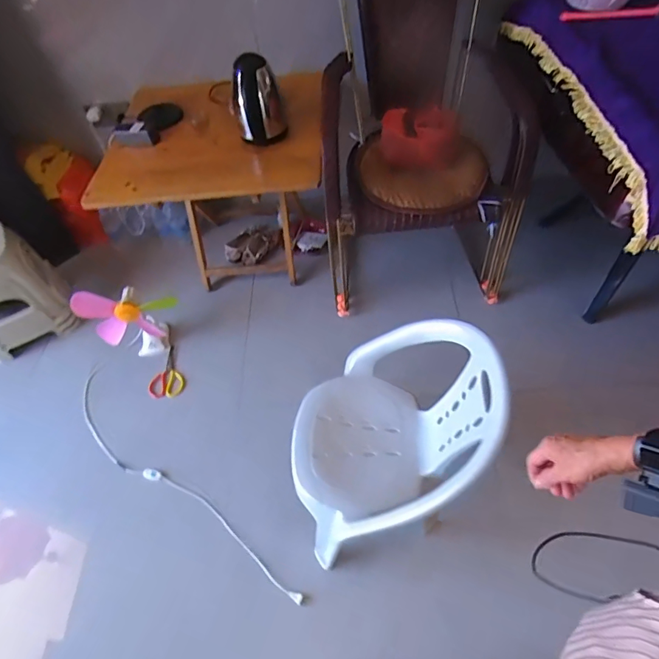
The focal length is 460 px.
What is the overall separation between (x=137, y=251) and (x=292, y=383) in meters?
0.96

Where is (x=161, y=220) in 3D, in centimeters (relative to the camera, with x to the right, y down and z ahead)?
(-68.1, -44.2, 185.8)

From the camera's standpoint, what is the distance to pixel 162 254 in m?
2.04

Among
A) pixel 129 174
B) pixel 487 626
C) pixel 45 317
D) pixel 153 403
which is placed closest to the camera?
pixel 487 626

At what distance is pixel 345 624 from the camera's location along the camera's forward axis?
112.3 cm

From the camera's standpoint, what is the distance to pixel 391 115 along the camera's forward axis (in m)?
1.36

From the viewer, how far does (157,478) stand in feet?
4.33

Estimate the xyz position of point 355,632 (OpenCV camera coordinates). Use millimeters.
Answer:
(64, 735, 1113)

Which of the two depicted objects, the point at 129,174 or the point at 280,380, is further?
the point at 280,380

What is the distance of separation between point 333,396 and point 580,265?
0.96 metres

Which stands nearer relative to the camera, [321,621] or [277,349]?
[321,621]

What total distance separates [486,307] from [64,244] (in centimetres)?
166.1

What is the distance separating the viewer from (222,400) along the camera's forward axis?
60.79 inches

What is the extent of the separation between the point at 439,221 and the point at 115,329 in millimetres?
1058

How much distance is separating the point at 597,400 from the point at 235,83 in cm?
141.1

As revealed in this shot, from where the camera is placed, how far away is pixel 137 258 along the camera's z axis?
6.631 ft

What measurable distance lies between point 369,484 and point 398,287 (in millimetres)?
836

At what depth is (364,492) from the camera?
39.46 inches

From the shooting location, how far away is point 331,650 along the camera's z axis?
1.10 m

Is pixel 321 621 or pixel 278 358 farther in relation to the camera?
pixel 278 358

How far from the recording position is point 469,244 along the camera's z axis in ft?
5.20

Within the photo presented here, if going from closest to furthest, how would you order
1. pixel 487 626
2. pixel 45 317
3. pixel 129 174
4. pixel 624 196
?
pixel 624 196, pixel 487 626, pixel 129 174, pixel 45 317

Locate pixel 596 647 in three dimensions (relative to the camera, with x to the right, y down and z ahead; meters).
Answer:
(0.229, 0.273, 0.393)
